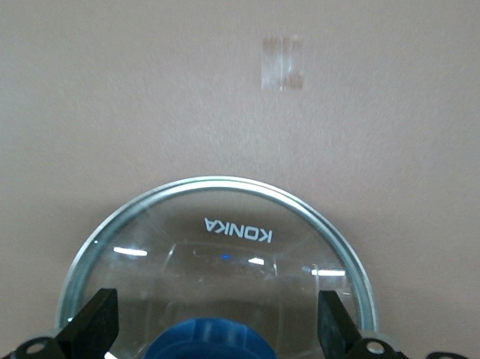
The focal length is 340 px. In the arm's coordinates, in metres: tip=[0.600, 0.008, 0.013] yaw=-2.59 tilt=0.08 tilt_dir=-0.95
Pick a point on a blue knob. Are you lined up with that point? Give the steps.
Blue knob: at (212, 354)
Going straight down, the gripper lands at: (219, 296)
Offset right in the picture ≈ 0.000 m
Offset up in the picture ≈ -0.010 m
Picture right, in the arm's axes = (cos(yaw), sin(yaw)) = (cos(-2.59), sin(-2.59)) = (-0.852, -0.524)
Picture up, in the arm's axes = (-sin(yaw), cos(yaw)) = (0.524, -0.852)
Move = offset right × picture right + offset up × picture up = 0.000 × (-0.852, -0.524) + (-0.010) × (0.524, -0.852) = (-0.005, 0.009) m
Target = tip + move = (0.600, 0.008) + (-0.005, 0.009) = (0.595, 0.017) m
Length of the move = √((-0.005)² + 0.009²) = 0.010 m
Lined up (within 0.02 m)? 0.010 < 0.02, so yes
